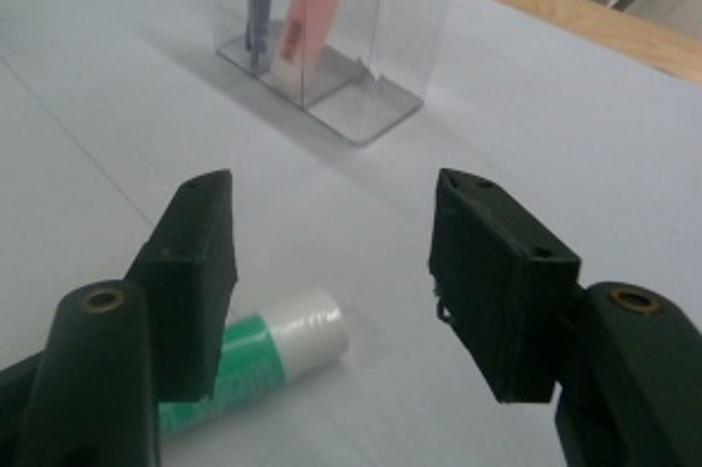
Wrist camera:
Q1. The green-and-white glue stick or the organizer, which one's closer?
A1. the green-and-white glue stick

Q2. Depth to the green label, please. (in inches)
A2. 6.5 in

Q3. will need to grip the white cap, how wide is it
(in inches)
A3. 1.0 in

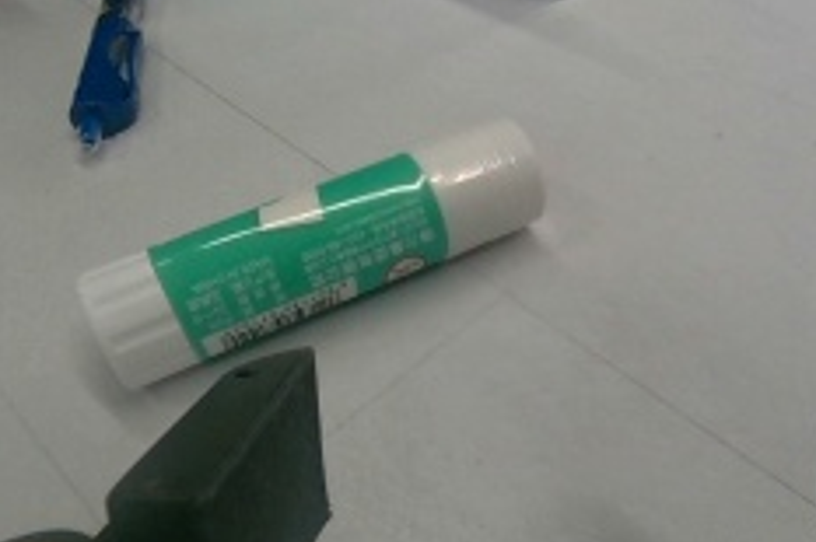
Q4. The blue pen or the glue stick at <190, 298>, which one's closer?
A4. the glue stick

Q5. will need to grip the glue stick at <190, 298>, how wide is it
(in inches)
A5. 0.9 in

